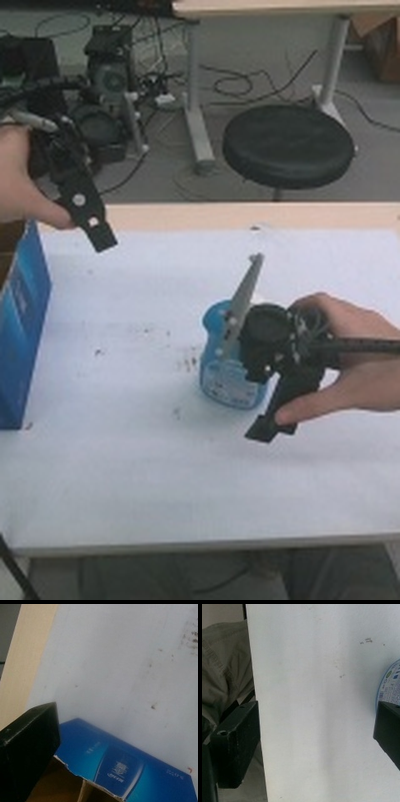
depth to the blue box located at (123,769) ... 25.4 cm.
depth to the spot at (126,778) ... 23.5 cm.
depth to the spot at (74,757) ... 24.1 cm.
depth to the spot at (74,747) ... 26.6 cm.
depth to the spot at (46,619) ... 39.1 cm.
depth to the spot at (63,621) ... 36.6 cm.
